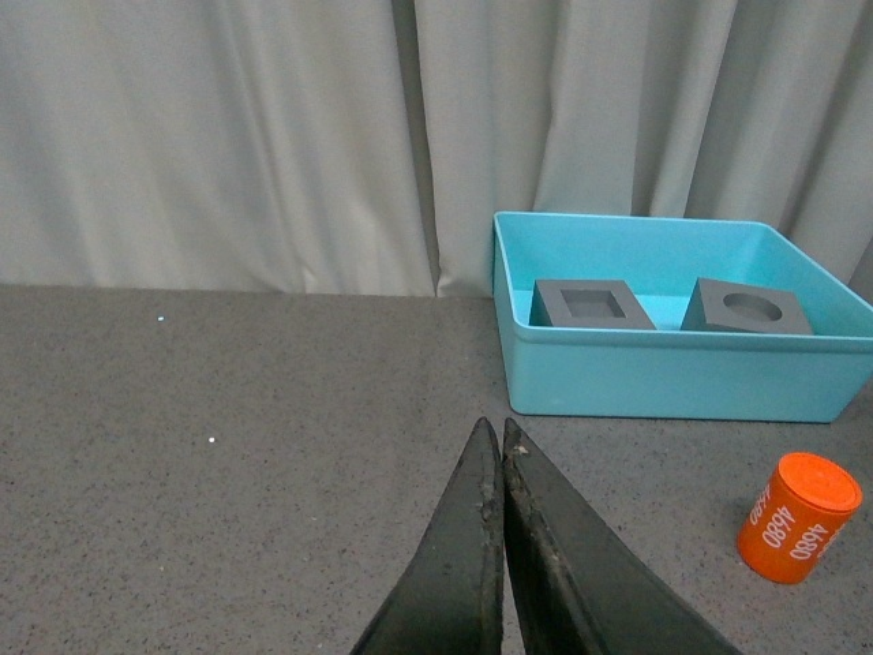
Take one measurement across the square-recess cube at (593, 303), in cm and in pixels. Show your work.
Real size: about 9.6 cm
Edges: (533, 302), (640, 305)
Size in pixels = sqrt((640 - 533)^2 + (305 - 302)^2) = 107 px
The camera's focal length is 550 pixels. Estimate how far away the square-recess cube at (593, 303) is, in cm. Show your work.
Distance from the camera = focal length * real size / size in pixels = 550 * 9.6 / 107 = 49.3 cm
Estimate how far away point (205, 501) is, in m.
0.401
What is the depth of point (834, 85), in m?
0.562
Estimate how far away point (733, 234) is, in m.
0.628
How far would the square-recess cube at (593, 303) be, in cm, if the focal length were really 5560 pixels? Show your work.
Distance from the camera = focal length * real size / size in pixels = 5560 * 9.6 / 107 = 498.8 cm
